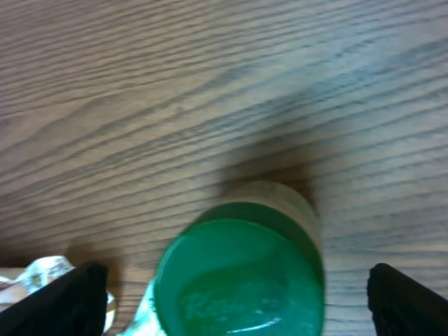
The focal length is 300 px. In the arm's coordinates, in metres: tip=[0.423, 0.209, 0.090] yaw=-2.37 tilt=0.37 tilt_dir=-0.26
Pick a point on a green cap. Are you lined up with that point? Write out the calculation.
Green cap: pixel (240, 275)
Where the gripper would land: (250, 263)
Offset right in the picture ≈ -0.003 m
Offset up in the picture ≈ -0.004 m
Picture right, in the arm's axes = (cos(yaw), sin(yaw)) = (cos(-2.37), sin(-2.37)) = (-0.717, -0.697)
Picture up, in the arm's axes = (-sin(yaw), cos(yaw)) = (0.697, -0.717)
Move = offset right * picture right + offset up * picture up = -0.003 * (-0.717, -0.697) + (-0.004) * (0.697, -0.717) = (-0.001, 0.005) m
Goal = tip + move = (0.423, 0.209) + (-0.001, 0.005) = (0.422, 0.214) m
Length of the move = sqrt((-0.001)^2 + 0.005^2) = 0.005 m
Lined up (within 0.02 m)? 0.005 < 0.02, so yes
